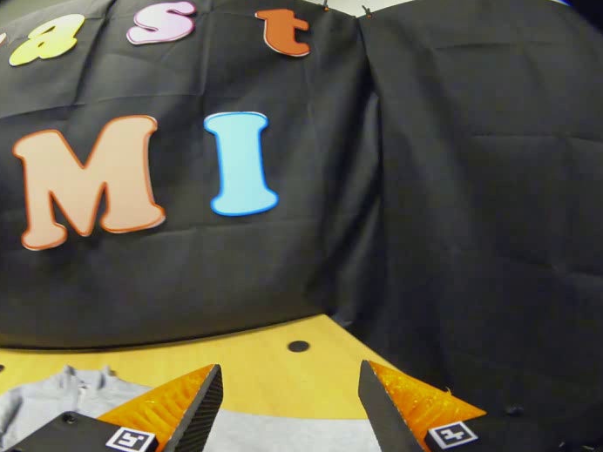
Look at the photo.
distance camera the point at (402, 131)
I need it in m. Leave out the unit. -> 0.920
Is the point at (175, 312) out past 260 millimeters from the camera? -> yes
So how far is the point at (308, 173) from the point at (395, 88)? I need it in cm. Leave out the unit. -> 56.4
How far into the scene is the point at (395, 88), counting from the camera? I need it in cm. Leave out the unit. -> 92.3
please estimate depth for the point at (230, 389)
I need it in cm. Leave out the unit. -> 43.2
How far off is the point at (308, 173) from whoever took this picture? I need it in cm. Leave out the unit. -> 82.1
